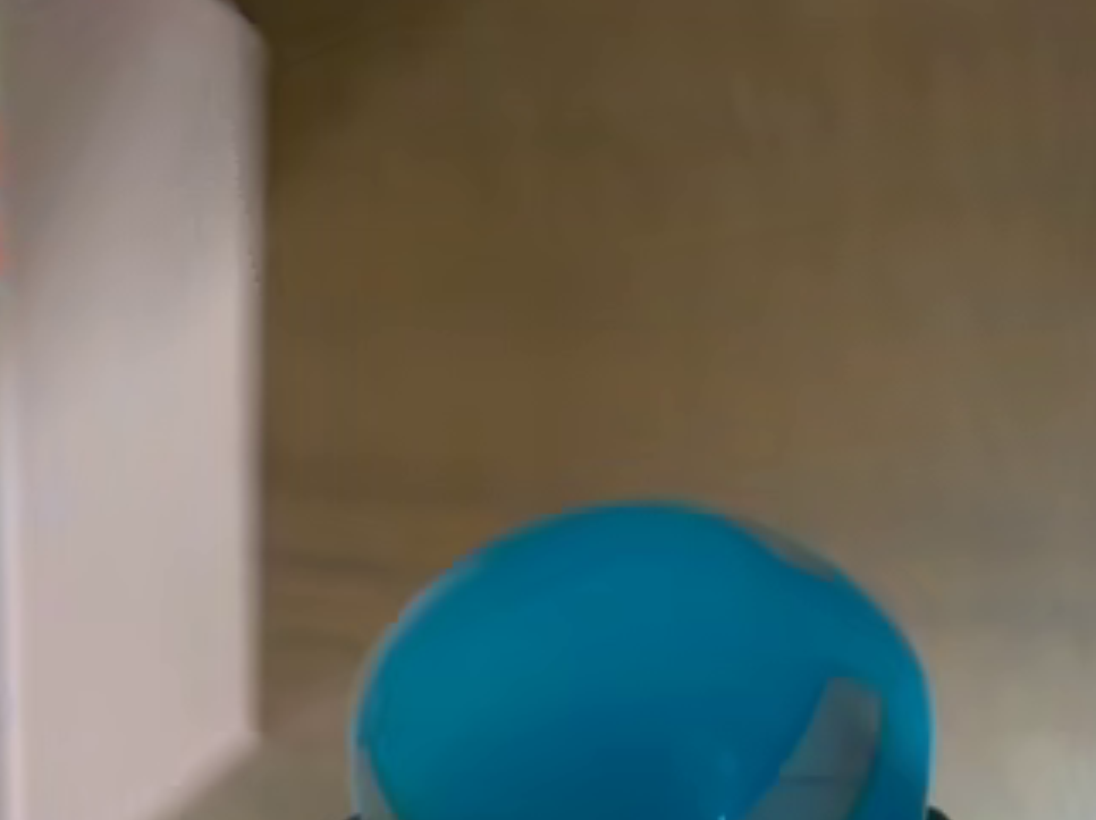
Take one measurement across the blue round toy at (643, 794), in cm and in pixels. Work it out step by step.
Actual size ~ 4.2 cm
Endpoints: (359, 794), (924, 794)
Size in the image = 924 - 359 = 565 px
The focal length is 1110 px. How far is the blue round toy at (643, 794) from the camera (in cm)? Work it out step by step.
Depth = focal length * actual size / size in the image = 1110 * 4.2 / 565 = 8.3 cm
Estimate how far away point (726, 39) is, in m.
0.26
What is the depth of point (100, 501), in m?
0.22
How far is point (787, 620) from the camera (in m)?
0.08
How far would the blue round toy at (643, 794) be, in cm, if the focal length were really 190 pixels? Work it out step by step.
Depth = focal length * actual size / size in the image = 190 * 4.2 / 565 = 1.4 cm
